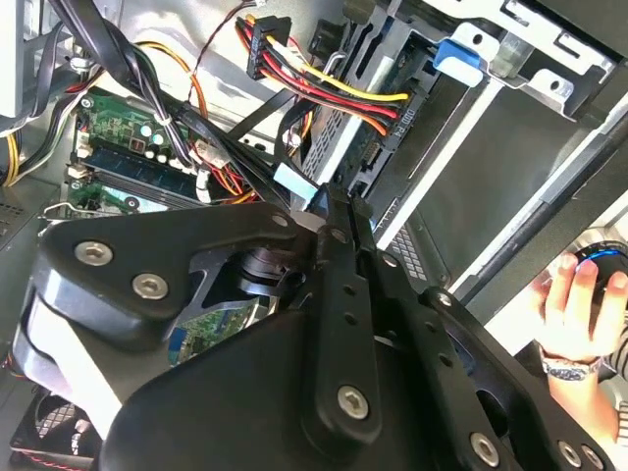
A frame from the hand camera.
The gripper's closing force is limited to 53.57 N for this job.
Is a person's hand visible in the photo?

Yes, at the right edge.

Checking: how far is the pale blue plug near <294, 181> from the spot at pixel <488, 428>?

11.7 centimeters

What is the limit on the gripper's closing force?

The gripper's closing force is limited to 53.57 N.

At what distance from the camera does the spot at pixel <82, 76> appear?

24.4 centimeters

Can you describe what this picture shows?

A black gripper reaches into an open computer case with circuit boards and colourful cables, while a person's hand with a bracelet is visible at the right.

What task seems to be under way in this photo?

Working on cables inside a computer

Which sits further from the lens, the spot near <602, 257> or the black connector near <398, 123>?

the spot near <602, 257>

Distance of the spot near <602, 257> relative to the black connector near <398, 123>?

34.3 centimeters

